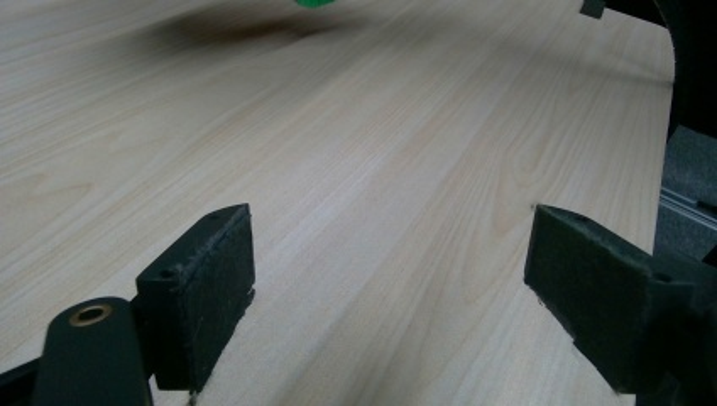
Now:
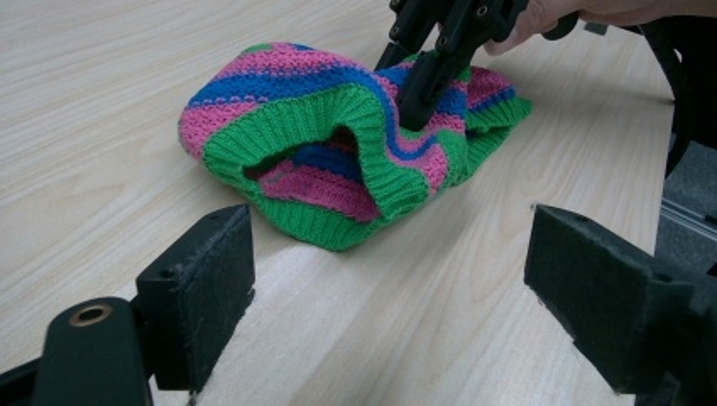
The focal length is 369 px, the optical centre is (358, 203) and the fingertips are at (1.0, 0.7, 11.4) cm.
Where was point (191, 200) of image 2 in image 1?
[165, 199]
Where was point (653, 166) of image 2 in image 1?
[651, 156]
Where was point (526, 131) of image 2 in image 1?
[520, 119]
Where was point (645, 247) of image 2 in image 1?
[644, 246]
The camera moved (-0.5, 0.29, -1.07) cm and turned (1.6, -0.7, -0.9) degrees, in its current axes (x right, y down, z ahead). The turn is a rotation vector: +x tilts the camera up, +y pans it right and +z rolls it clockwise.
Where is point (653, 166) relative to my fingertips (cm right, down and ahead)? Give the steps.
Match in image 1: (651, 156)
Lens distortion: small
Corrected for the turn = (651, 156) rotated by (-1.6, 0.7, 0.9) degrees = (658, 171)
Shift in x = 658 − 653 = 5 px, too small to triangulate
Estimated depth ≈ 23.7 cm
Right of the camera ≈ 19.2 cm
Down from the camera ≈ -2.4 cm
Offset = (right, down, depth) − fingertips = (19.2, -2.4, 23.7) − (1.0, 0.7, 11.4) = (18.2, -3.1, 12.3) cm
Between the fingers? no
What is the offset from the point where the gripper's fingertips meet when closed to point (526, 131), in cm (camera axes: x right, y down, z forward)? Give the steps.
Match in image 1: (520, 119)
Lens distortion: small
Corrected for the turn = (520, 119) rotated by (-1.6, 0.7, 0.9) degrees = (526, 132)
Shift in y = 132 − 131 = 1 px, too small to triangulate
Estimated depth ≈ 24.8 cm
Right of the camera = (x − centre x) × depth / focal length = (526 − 358) × 24.8 / 369 = 11.3 cm
Down from the camera = (y − centre y) × depth / focal length = (131 − 203) × 24.8 / 369 = -4.8 cm
Offset = (right, down, depth) − fingertips = (11.3, -4.8, 24.8) − (1.0, 0.7, 11.4) = (10.3, -5.5, 13.4) cm
Between the fingers? no
